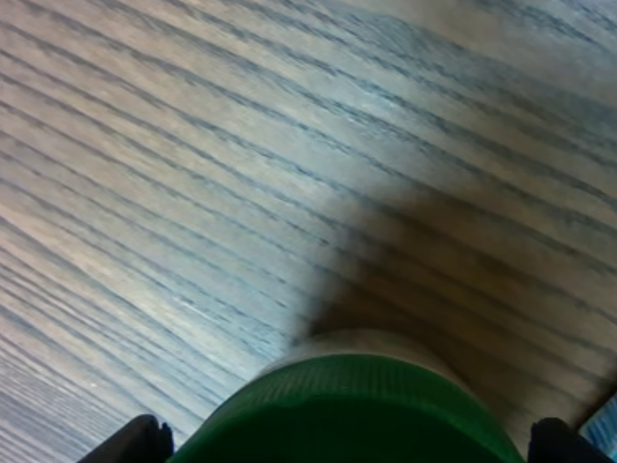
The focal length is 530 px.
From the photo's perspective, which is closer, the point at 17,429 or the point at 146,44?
the point at 146,44

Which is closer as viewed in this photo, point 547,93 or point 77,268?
point 547,93

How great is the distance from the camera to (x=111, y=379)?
18.1cm

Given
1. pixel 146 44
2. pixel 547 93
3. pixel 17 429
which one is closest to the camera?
pixel 547 93

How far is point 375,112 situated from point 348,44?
0.017 meters

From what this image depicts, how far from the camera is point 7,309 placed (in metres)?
0.183

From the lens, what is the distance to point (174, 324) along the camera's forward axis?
167mm

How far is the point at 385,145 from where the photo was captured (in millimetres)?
133

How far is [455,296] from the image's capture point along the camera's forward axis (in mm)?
139

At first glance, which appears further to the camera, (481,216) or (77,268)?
(77,268)

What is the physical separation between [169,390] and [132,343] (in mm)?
20

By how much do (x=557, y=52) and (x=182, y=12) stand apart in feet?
0.298

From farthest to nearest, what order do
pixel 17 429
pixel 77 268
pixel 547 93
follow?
pixel 17 429 > pixel 77 268 > pixel 547 93

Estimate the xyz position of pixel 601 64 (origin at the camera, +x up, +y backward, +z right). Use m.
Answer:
(0.038, -0.114, 0.066)

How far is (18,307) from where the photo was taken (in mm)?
182

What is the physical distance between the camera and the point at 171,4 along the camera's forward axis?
0.137m

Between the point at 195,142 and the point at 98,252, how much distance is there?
0.161 ft

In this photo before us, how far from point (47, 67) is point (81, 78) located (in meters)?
0.010

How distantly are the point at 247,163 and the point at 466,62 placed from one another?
61 millimetres

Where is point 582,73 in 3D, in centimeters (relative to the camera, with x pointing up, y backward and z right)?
(3.6, -11.5, 6.2)

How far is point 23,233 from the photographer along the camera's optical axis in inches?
6.75

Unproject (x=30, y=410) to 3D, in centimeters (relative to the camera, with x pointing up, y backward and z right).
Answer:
(-6.4, -19.5, -9.9)

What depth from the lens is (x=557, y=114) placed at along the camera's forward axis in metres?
0.119
